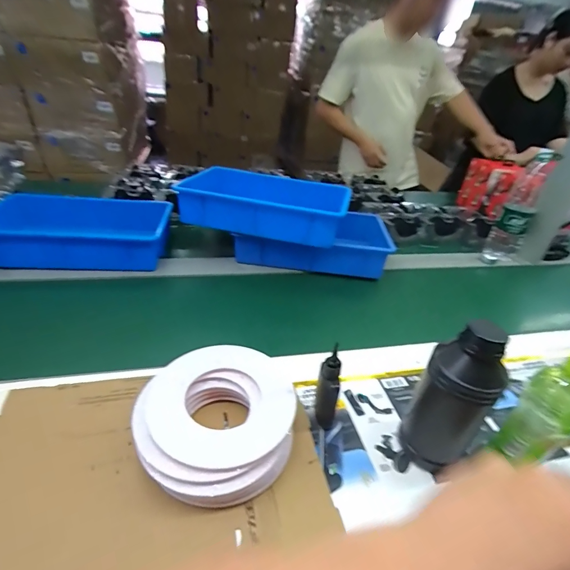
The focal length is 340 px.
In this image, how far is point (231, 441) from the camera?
1.377 ft

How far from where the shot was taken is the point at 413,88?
4.803ft

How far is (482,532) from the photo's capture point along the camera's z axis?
0.547 ft

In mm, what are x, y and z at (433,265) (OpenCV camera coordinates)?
(436, -57, 1009)

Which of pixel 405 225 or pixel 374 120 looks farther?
pixel 374 120

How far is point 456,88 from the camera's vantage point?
1604 millimetres

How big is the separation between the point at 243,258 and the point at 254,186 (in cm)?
22.7

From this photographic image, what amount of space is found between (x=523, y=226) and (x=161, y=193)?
43.03 inches

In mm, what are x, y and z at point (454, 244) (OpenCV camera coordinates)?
(588, -141, 1188)

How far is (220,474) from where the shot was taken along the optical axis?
390mm

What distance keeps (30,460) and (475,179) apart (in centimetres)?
160.6

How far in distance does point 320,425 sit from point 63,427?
0.359 m

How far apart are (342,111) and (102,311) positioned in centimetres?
133.0

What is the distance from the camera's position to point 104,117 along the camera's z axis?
6.417ft

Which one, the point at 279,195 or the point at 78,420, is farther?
the point at 279,195

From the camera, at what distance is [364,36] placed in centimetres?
135.3

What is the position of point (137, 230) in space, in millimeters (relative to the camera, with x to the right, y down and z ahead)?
(-439, -161, 1020)

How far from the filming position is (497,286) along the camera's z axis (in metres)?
1.098

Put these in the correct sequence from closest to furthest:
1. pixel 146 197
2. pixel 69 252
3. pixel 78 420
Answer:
1. pixel 78 420
2. pixel 69 252
3. pixel 146 197

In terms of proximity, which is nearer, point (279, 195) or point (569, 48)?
point (279, 195)

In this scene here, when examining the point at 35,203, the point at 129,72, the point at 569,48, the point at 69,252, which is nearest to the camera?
the point at 69,252

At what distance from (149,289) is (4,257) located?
11.85 inches

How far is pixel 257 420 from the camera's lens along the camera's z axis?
17.68 inches
